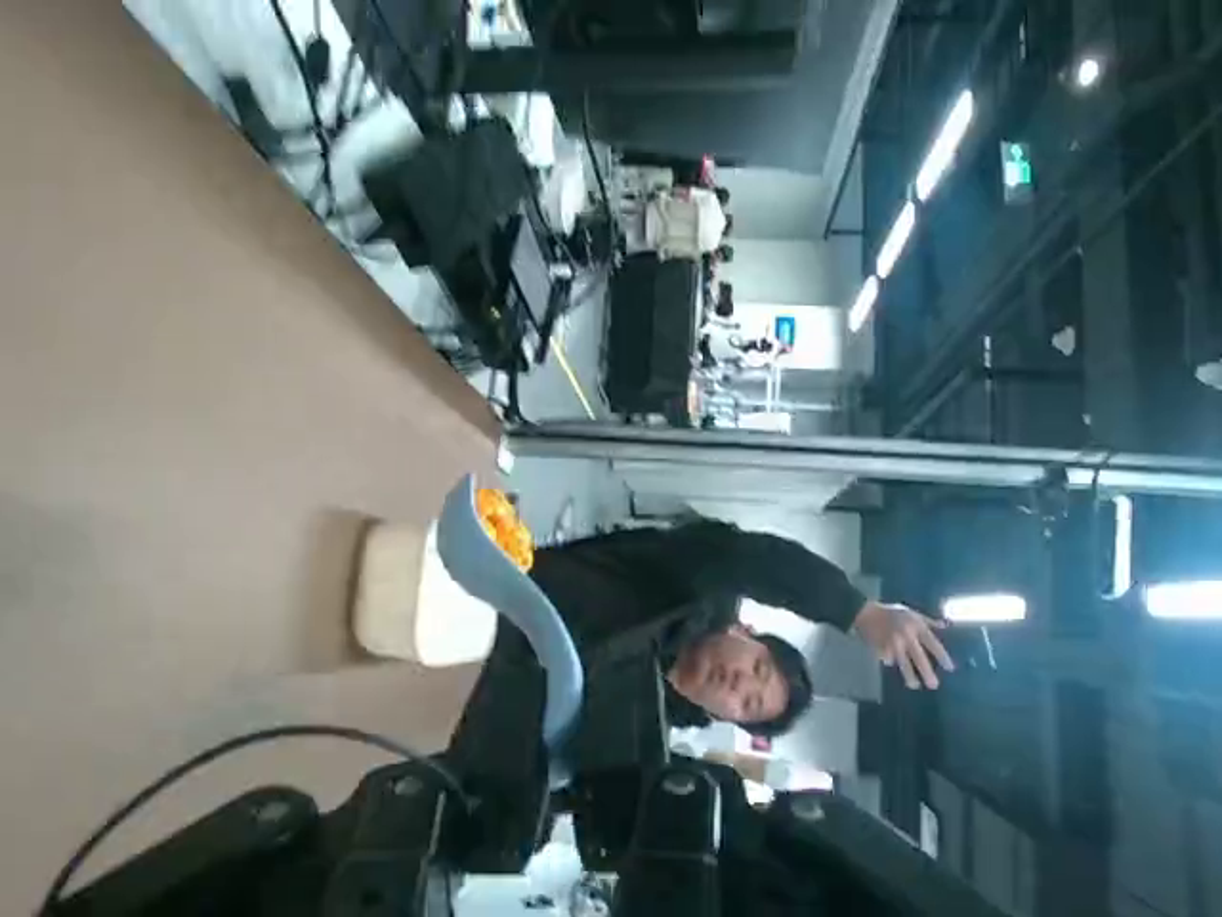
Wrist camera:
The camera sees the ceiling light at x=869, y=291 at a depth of 705.3 cm.
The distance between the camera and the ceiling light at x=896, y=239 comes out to 686.0 cm.
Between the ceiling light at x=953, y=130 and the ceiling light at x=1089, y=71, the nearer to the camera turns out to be the ceiling light at x=1089, y=71.
